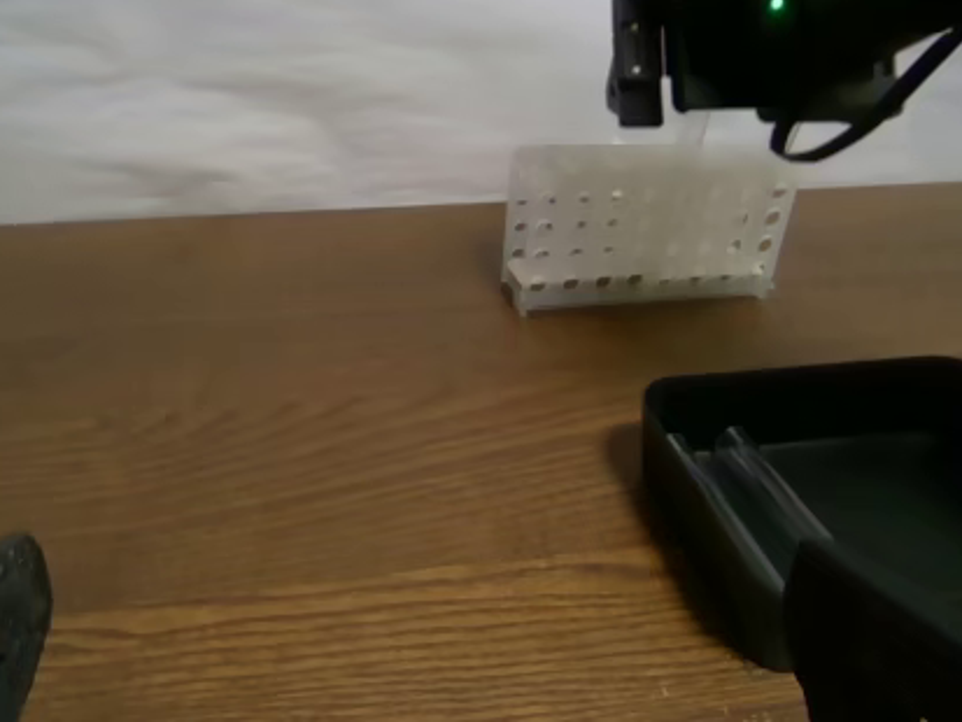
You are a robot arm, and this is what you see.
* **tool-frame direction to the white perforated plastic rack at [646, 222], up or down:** down
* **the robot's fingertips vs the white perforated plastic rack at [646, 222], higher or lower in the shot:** lower
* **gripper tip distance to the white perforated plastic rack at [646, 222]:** 41.0 centimetres
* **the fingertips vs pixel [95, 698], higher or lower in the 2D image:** higher
